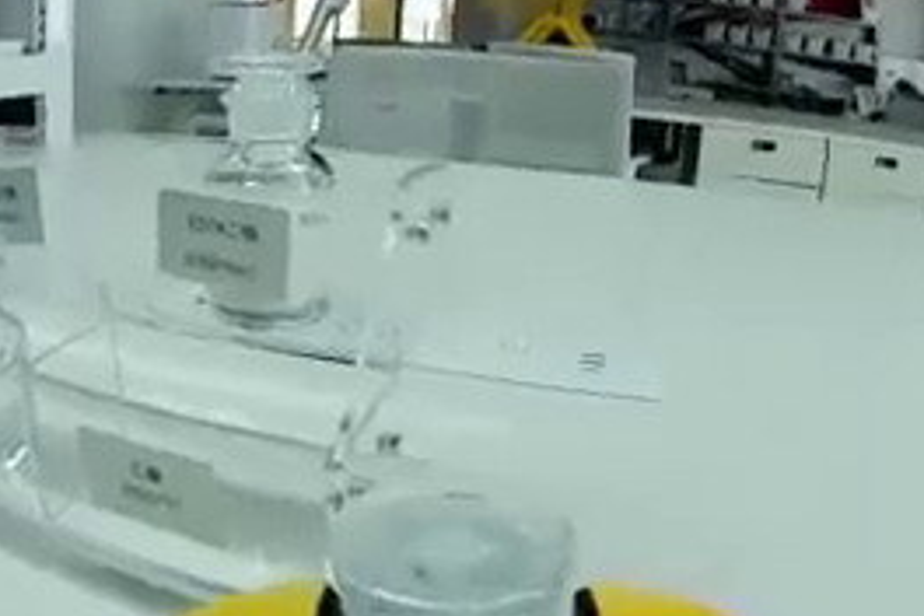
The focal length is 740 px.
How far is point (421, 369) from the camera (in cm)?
37.1
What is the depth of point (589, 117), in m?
1.01
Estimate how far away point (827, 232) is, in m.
0.74
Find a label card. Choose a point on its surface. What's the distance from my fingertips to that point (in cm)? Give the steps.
Where the fingertips would meet: at (527, 534), depth ≈ 12.8 cm
Label card: at (222, 246), depth ≈ 22.5 cm
Forward = object depth − fingertip depth = 22.5 − 12.8 = 9.7 cm
Right of the fingertips ≈ -8.8 cm
Down from the fingertips ≈ -5.1 cm
Distance = √(forward² + right² + down²) = √(9.7² + (-8.8)² + (-5.1)²) = 14.1 cm
